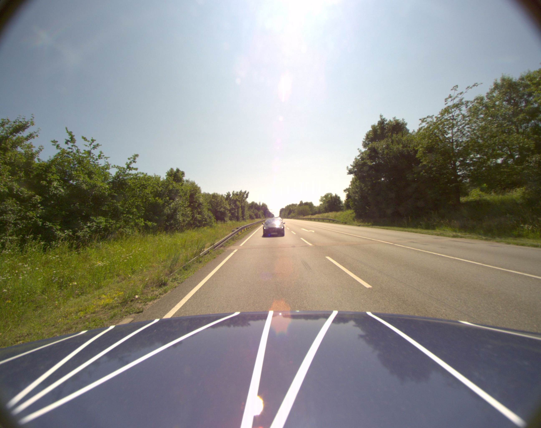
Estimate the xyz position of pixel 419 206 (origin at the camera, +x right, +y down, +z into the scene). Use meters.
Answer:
(13.93, -0.92, 17.91)

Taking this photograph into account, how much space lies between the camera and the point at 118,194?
9.20m

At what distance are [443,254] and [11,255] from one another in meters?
13.5

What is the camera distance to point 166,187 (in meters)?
13.0

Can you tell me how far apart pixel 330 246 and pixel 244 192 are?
37.0m

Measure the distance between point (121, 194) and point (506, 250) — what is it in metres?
16.7

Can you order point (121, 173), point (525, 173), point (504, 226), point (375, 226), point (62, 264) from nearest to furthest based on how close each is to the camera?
1. point (62, 264)
2. point (121, 173)
3. point (504, 226)
4. point (525, 173)
5. point (375, 226)

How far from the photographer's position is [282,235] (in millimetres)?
15100

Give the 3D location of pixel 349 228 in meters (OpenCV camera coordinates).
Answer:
(7.78, 1.26, 18.84)

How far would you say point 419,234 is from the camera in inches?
502

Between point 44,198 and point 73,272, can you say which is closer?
point 73,272

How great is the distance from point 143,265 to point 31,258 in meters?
2.71

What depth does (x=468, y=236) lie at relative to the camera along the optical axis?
34.2 feet

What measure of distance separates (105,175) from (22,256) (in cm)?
485

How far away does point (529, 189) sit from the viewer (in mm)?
11138

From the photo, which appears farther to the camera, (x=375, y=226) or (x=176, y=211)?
(x=375, y=226)

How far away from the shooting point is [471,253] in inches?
279

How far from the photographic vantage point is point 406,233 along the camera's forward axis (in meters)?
13.5

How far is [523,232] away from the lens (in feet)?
30.3

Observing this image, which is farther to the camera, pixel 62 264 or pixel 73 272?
pixel 62 264

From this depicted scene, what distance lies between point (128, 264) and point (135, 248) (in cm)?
131

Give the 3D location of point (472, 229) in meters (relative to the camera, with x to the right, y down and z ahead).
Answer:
(12.85, 0.85, 12.16)

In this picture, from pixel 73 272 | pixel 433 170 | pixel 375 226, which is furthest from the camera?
pixel 375 226
